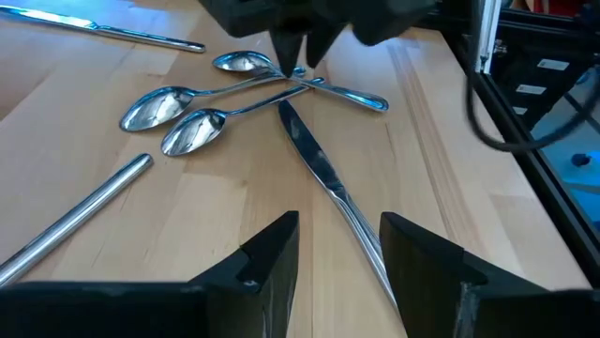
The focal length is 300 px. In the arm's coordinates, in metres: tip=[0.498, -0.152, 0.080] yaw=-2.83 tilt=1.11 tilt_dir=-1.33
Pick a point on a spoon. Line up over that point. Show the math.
Spoon: pixel (238, 61)
Where the gripper would land: (301, 305)
Gap right in the picture ≈ -0.067 m
Gap up in the picture ≈ 0.228 m
Picture right, in the arm's axes = (cos(yaw), sin(yaw)) = (cos(-2.83), sin(-2.83)) = (-0.952, -0.307)
Picture up, in the arm's axes = (-sin(yaw), cos(yaw)) = (0.307, -0.952)
Move = gap right * picture right + gap up * picture up = -0.067 * (-0.952, -0.307) + 0.228 * (0.307, -0.952) = (0.134, -0.196) m
Target = tip + move = (0.498, -0.152) + (0.134, -0.196) = (0.632, -0.348) m
Distance to move = sqrt(0.134^2 + (-0.196)^2) = 0.237 m
Lined up before moving (within 0.02 m)? 0.237 >= 0.02, so no
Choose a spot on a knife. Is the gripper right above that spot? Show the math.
Knife: pixel (84, 24)
Where the gripper would land: (301, 305)
Gap right in the picture ≈ -0.233 m
Gap up in the picture ≈ 0.267 m
Picture right, in the arm's axes = (cos(yaw), sin(yaw)) = (cos(-2.83), sin(-2.83)) = (-0.952, -0.307)
Picture up, in the arm's axes = (-sin(yaw), cos(yaw)) = (0.307, -0.952)
Move = gap right * picture right + gap up * picture up = -0.233 * (-0.952, -0.307) + 0.267 * (0.307, -0.952) = (0.304, -0.183) m
Target = tip + move = (0.498, -0.152) + (0.304, -0.183) = (0.802, -0.335) m
Distance to move = sqrt(0.304^2 + (-0.183)^2) = 0.355 m
Lined up (within 0.02 m)? 0.355 >= 0.02, so no
